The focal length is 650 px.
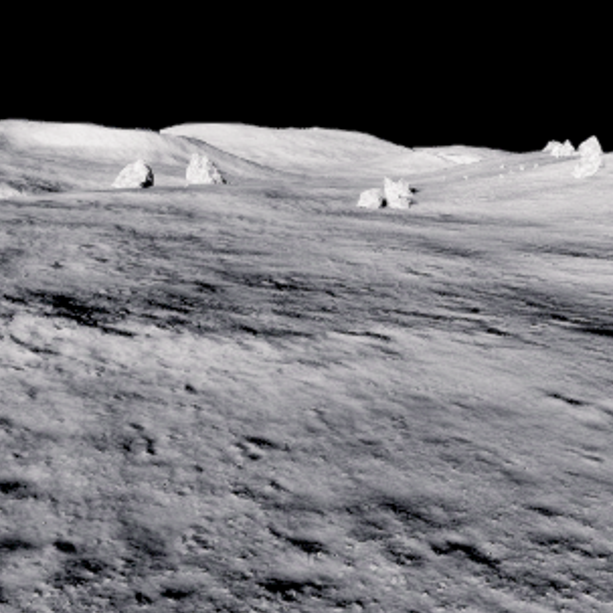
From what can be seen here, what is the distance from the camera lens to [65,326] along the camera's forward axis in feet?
72.4

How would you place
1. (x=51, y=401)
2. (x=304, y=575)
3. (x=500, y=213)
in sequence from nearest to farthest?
(x=304, y=575) → (x=51, y=401) → (x=500, y=213)

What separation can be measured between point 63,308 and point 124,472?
14.4 meters

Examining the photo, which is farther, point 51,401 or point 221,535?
point 51,401

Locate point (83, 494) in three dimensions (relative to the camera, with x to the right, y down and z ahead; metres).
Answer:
(-3.60, 3.12, 10.77)

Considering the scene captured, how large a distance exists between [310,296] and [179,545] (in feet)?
65.9

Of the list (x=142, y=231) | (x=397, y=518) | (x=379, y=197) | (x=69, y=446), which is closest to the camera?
(x=397, y=518)

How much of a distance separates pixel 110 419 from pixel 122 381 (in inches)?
105

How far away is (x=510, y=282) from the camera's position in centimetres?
3494

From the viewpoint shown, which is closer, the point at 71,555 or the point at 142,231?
the point at 71,555

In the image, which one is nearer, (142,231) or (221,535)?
(221,535)

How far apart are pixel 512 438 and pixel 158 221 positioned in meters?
47.3

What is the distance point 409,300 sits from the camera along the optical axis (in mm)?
28775

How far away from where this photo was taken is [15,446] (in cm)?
1271

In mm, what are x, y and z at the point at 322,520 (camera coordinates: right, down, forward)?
(255, 3390, 9862)

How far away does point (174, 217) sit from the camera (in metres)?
60.2

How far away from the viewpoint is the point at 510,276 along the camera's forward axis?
3686 centimetres

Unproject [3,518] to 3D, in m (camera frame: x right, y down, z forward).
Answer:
(-4.53, 3.25, 10.01)

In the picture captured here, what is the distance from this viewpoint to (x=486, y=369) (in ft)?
60.6

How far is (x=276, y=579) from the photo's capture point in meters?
8.32

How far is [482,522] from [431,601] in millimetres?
2355

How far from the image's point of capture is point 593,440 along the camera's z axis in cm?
1323

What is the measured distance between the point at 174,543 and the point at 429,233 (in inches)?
1968
